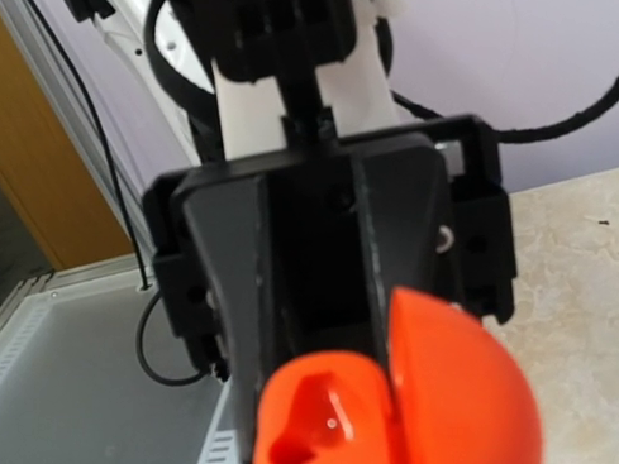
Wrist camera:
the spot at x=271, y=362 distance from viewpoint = 11.5 cm.
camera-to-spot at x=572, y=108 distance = 65.1 cm.
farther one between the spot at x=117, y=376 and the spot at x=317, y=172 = The spot at x=117, y=376.
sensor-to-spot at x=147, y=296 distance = 77.4 cm.
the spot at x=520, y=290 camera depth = 53.9 cm.
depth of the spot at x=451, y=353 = 8.4 cm.
